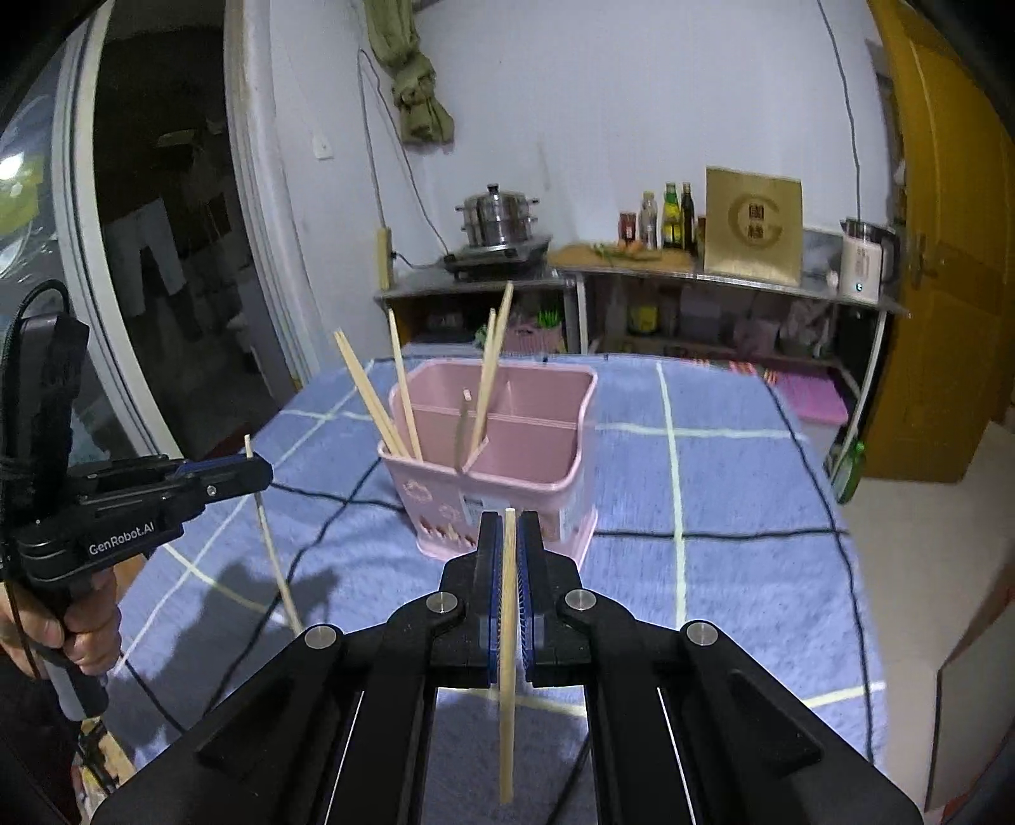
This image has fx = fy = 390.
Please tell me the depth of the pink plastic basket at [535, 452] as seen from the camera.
27.3 cm

